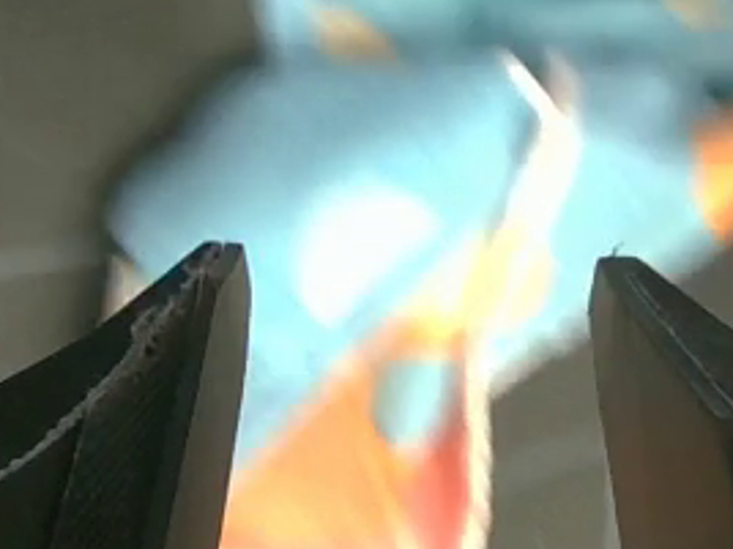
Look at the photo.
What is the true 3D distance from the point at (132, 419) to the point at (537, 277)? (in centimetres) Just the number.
22

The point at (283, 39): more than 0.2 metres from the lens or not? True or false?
True

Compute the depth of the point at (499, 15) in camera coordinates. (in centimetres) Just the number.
31

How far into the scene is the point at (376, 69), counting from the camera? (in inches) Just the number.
12

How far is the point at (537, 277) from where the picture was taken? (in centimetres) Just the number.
31

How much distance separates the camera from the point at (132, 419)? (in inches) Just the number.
4

